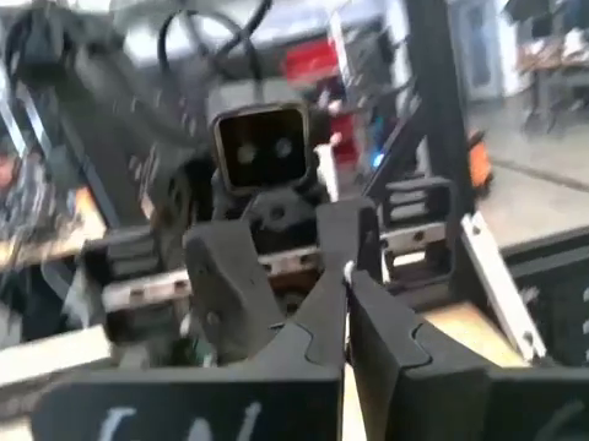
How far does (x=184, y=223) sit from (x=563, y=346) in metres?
0.467

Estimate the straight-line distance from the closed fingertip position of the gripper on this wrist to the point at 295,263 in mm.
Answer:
76

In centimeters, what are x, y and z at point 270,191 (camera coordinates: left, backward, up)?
(1.2, -19.9, 1.4)

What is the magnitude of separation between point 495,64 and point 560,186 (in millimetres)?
1911

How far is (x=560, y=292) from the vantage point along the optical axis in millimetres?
447

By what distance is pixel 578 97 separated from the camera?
3833 mm

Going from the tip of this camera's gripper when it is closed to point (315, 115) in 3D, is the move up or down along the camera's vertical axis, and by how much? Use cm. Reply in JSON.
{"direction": "up", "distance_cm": 7.0}

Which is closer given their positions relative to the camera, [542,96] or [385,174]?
[385,174]

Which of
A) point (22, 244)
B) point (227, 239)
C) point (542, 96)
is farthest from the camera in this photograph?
point (542, 96)

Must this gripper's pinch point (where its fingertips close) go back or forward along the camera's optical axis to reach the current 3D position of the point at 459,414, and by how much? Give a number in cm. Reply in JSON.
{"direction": "back", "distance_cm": 6.7}

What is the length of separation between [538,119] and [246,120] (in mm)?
4830

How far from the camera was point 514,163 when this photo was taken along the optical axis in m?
3.652

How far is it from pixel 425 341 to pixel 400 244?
0.473 ft

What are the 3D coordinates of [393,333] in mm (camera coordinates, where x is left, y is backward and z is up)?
(-18, -69, -20)

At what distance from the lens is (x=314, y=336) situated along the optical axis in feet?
0.227

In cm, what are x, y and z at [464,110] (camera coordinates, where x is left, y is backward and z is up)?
(-17.0, -39.1, 11.0)

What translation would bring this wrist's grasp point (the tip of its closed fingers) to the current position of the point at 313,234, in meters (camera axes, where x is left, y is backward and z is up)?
(0.005, -0.083, 0.013)

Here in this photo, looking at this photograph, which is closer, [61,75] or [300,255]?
[300,255]

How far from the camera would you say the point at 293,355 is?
63 mm

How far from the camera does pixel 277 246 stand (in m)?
0.193

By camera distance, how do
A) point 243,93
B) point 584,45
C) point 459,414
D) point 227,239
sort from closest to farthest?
point 459,414 → point 227,239 → point 243,93 → point 584,45

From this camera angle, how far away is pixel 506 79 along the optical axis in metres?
4.195

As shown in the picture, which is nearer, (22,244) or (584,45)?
(22,244)

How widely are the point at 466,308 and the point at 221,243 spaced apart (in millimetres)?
374

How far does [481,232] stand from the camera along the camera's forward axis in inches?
16.45

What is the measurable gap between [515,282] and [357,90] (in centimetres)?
360.0

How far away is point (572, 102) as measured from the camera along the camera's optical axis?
12.726 feet
